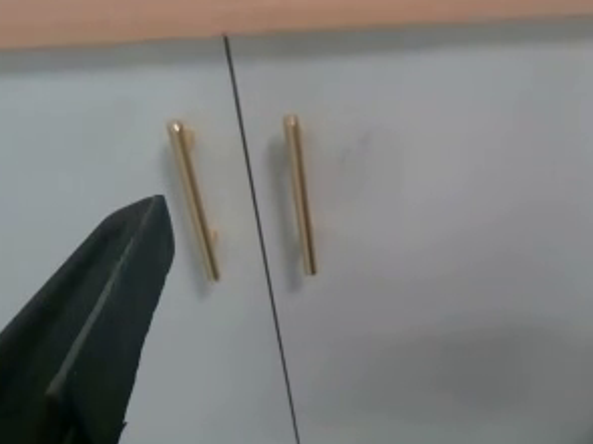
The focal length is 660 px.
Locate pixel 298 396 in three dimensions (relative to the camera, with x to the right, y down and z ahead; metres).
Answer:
(0.002, 0.183, 0.691)

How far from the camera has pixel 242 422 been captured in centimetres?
71.8

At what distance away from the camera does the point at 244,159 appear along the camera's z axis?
1.630 ft

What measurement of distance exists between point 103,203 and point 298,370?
0.261 meters

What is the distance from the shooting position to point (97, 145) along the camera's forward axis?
0.486m

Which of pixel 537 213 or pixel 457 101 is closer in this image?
pixel 457 101

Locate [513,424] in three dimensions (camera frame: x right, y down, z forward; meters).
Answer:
(0.251, 0.236, 0.738)

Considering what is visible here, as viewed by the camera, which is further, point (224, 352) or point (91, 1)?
point (224, 352)

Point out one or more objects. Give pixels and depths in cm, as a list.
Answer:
- cabinet doors (491, 258): 56.9 cm

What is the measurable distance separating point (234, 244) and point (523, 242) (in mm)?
247

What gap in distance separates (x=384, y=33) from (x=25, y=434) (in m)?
0.393

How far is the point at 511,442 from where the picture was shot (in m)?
0.763

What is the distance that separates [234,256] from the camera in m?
0.560

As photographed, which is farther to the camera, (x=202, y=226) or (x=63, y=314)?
(x=202, y=226)

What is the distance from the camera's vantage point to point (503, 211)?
53.5 centimetres

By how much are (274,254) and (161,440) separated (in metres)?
0.306

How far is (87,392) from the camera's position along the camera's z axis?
9.2 centimetres

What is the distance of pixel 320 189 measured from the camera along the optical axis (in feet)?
1.696
